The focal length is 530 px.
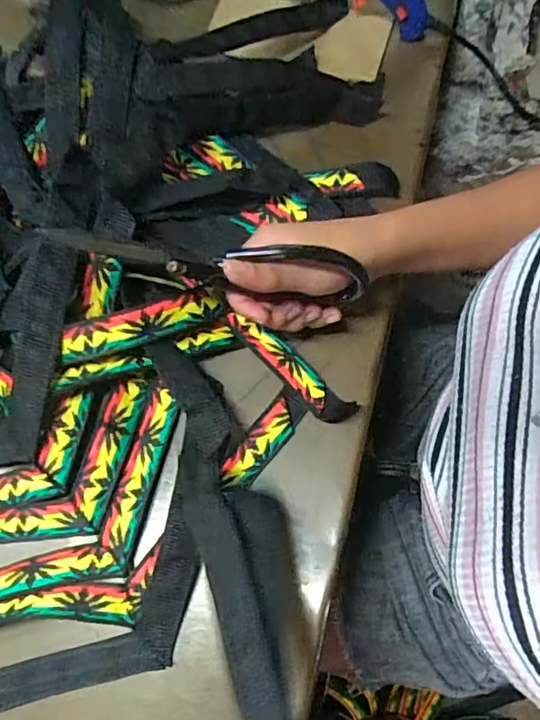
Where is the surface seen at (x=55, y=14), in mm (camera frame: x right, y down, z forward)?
(-173, -280, 490)

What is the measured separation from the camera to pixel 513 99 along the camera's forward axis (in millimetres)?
518

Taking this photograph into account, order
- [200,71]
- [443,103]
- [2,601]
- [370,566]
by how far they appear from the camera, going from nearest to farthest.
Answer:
[2,601] < [200,71] < [370,566] < [443,103]

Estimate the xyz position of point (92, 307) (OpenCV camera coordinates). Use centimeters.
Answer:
(-12.4, -3.4, 39.4)

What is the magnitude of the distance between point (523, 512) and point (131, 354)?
27.7cm

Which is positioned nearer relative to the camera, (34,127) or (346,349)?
(346,349)

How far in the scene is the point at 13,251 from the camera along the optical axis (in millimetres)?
409

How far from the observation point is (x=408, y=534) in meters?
0.481

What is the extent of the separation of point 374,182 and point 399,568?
1.124 ft

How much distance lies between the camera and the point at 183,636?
0.332 m

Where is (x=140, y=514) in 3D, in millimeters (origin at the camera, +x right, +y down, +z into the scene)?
(-88, 109, 363)

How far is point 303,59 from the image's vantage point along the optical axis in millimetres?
476

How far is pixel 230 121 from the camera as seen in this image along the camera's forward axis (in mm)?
456

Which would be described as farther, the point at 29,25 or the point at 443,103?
the point at 443,103

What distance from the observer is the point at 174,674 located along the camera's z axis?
326 mm

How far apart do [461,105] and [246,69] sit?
0.260m

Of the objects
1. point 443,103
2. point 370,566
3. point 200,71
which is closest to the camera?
point 200,71

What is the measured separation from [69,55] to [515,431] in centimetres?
45.2

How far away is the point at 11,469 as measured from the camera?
37.4cm

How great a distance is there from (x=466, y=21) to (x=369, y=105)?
17.8 cm

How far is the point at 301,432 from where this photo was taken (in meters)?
0.374

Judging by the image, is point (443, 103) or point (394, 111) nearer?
point (394, 111)

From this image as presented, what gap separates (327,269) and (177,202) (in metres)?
0.150
